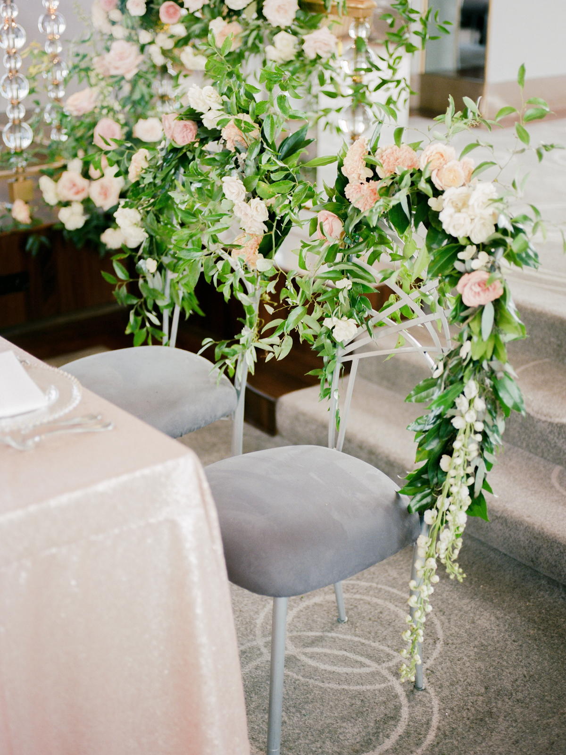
For this image, determine the depth of point (95, 638). Report lengths in metres. Round it. Number only.
Answer:
2.0
For this image, determine the depth of the chair back at pixel (378, 334). Report lengths in metres. Round it. Number only.
Answer:
2.5
For this image, determine the depth of the floral garland at pixel (471, 295). Report lengths in metres. Round it. Number only.
Answer:
2.1
For this image, determine the depth of the chair cushion at pixel (305, 518). Report lengths in metres. Round it. Number only.
Answer:
2.3
For this image, determine the depth of the metal chair leg at pixel (412, 611). Report lengths in metres. Round it. Number only.
Answer:
2.5
For this image, determine the depth of point (297, 644). Report lengths in metres. Round it. Number only.
Answer:
2.8
Please tell me the depth of point (134, 375) as seen from the camera. Report lengths in metres. Round it. Number only.
Answer:
3.0
Please report the distance between the lens and point (323, 632). Report lengths in metres. Round it. Number only.
Answer:
2.9
